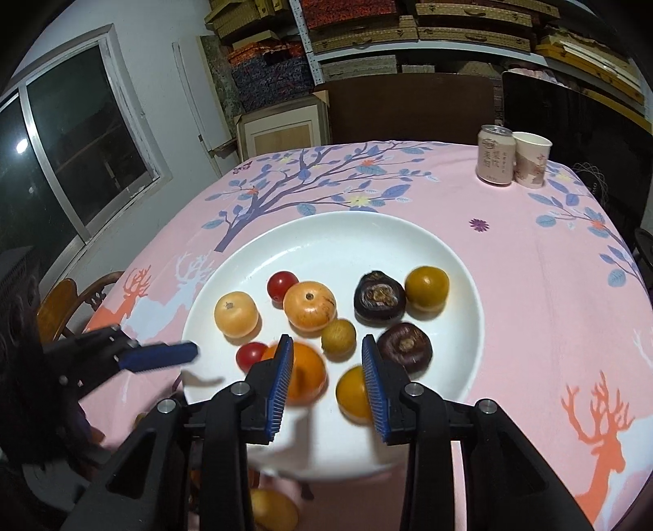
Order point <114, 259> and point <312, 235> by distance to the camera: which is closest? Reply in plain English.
Measured from the camera, the closer of point <114, 259> and point <312, 235> is point <312, 235>.

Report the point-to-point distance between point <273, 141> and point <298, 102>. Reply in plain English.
In the real scene, point <273, 141> and point <298, 102> are separated by 28.4cm, point to point.

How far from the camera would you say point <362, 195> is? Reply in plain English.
In camera coordinates, point <362, 195> has a depth of 36.3cm.

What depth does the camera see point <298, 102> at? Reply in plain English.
From the lens, point <298, 102> is about 111.2cm away.

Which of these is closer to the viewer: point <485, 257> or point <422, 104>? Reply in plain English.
Of point <485, 257> and point <422, 104>, the camera is closer to point <485, 257>.

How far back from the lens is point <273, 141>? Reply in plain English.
The camera is separated from point <273, 141> by 129.2cm.

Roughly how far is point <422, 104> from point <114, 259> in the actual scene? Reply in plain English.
The 3D distance between point <422, 104> and point <114, 259> comes to 168.7cm.

